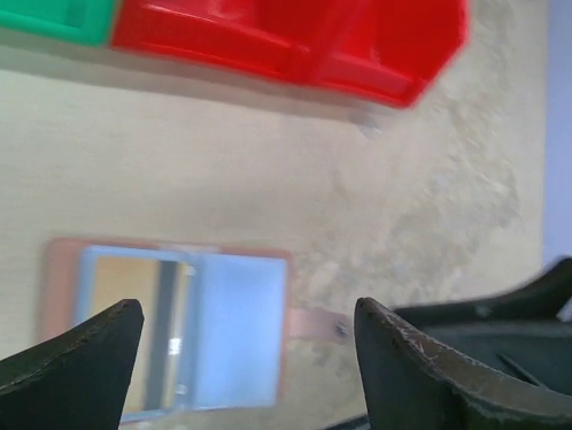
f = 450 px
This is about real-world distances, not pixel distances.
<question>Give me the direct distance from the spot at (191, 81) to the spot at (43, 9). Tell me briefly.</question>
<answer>Around 9.7 centimeters, point to point.</answer>
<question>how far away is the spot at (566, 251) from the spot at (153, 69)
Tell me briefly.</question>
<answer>Estimated: 58.0 centimeters.</answer>
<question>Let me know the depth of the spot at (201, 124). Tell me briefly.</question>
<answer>Maybe 28.1 centimeters.</answer>
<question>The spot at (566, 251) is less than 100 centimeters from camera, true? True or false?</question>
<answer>True.</answer>
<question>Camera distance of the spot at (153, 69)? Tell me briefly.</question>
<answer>26.1 centimeters.</answer>
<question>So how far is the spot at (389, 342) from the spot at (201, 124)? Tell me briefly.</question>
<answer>My estimate is 21.0 centimeters.</answer>
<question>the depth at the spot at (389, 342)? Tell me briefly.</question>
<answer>10.6 centimeters from the camera.</answer>
